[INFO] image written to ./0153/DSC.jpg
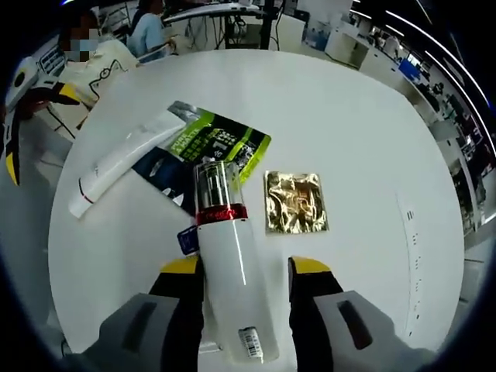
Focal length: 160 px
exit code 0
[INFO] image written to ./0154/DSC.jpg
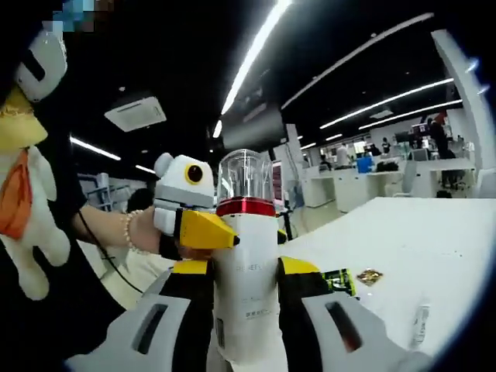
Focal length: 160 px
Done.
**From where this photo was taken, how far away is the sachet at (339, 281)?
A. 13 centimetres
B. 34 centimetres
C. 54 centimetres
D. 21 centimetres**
B. 34 centimetres

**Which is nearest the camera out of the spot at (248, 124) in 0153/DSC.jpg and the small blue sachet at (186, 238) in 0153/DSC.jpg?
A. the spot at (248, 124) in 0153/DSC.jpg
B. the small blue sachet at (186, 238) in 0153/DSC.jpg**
B. the small blue sachet at (186, 238) in 0153/DSC.jpg

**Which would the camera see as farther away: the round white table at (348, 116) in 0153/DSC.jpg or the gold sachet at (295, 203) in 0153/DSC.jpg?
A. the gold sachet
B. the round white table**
B. the round white table

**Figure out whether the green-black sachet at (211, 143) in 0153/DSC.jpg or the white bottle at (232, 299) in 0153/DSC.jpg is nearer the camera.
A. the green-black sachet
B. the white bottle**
B. the white bottle

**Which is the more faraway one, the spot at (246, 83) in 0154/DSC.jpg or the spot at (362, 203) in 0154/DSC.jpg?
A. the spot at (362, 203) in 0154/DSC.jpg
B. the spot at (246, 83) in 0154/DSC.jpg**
B. the spot at (246, 83) in 0154/DSC.jpg

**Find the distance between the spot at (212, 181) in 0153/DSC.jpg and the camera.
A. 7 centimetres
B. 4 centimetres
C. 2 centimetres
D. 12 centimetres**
D. 12 centimetres

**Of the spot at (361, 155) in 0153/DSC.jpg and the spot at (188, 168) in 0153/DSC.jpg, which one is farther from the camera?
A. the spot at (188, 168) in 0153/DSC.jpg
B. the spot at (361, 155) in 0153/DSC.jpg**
B. the spot at (361, 155) in 0153/DSC.jpg

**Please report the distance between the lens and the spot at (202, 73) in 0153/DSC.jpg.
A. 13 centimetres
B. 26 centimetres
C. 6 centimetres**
B. 26 centimetres

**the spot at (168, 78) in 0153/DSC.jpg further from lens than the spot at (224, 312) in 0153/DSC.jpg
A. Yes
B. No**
A. Yes

